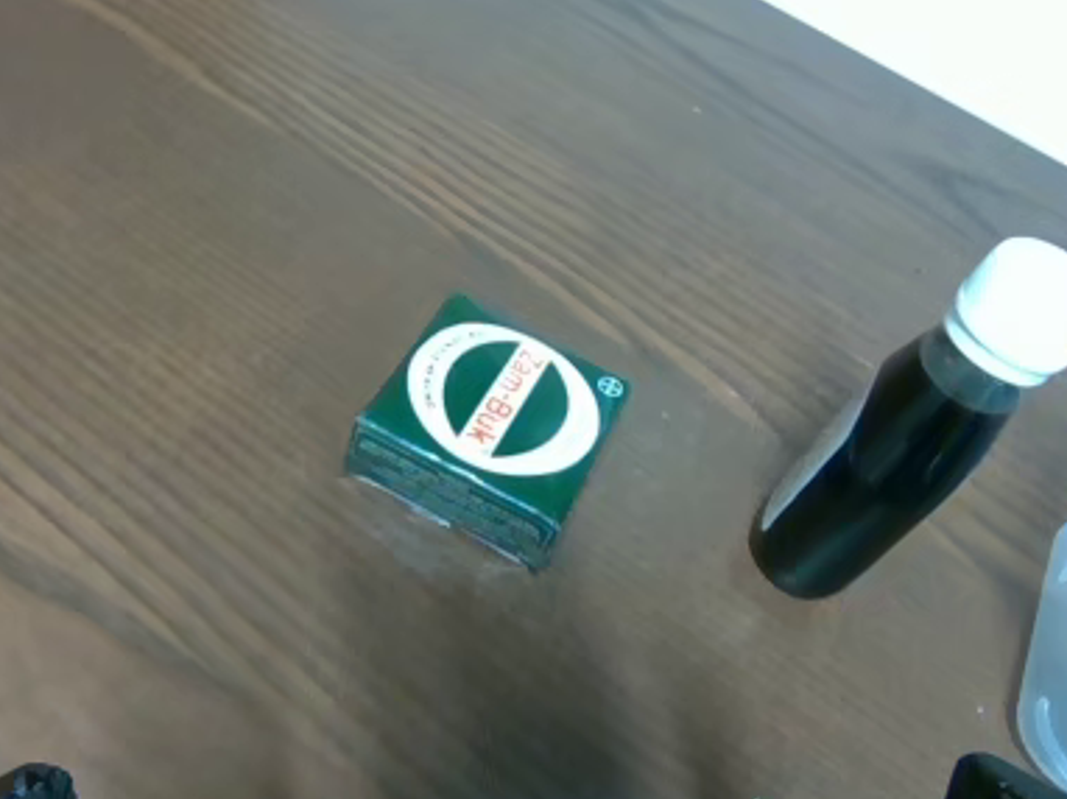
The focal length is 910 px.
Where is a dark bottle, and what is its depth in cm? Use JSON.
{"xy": [903, 445], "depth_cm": 23.1}
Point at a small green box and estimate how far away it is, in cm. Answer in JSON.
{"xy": [487, 420], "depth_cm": 25.1}
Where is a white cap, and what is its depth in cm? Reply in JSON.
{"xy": [1032, 311], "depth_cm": 20.2}
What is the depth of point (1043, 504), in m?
0.335
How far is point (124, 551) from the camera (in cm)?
22.9
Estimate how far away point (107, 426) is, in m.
0.249
